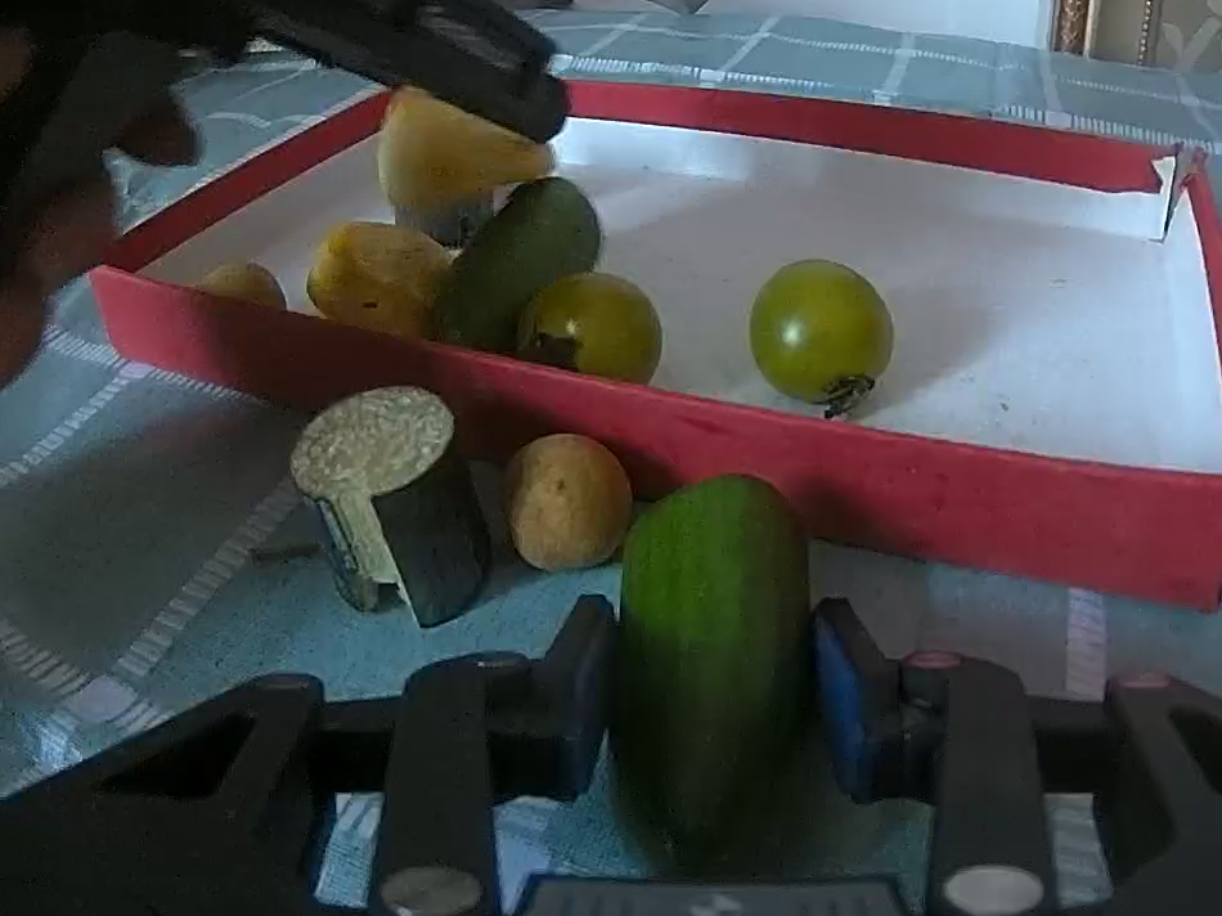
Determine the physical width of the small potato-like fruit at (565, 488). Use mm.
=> 24 mm wide.
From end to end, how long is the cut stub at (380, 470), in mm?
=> Probably 47 mm.
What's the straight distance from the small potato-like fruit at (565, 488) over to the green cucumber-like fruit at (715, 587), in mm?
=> 59 mm
